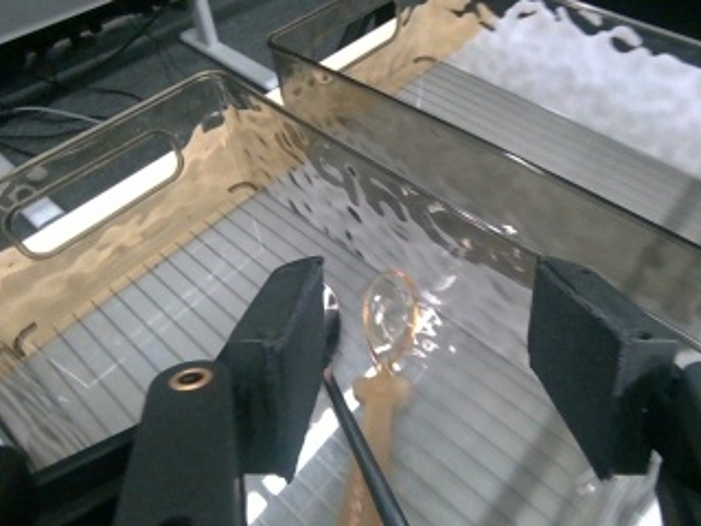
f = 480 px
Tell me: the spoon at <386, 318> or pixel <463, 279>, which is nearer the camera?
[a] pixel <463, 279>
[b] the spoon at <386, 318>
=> a
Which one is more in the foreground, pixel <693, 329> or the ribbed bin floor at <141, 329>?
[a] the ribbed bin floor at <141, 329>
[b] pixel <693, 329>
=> b
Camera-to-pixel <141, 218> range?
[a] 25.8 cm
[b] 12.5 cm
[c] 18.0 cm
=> a
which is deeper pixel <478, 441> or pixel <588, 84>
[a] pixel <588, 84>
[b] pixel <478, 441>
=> a
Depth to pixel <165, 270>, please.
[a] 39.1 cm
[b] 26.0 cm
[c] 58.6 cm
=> b
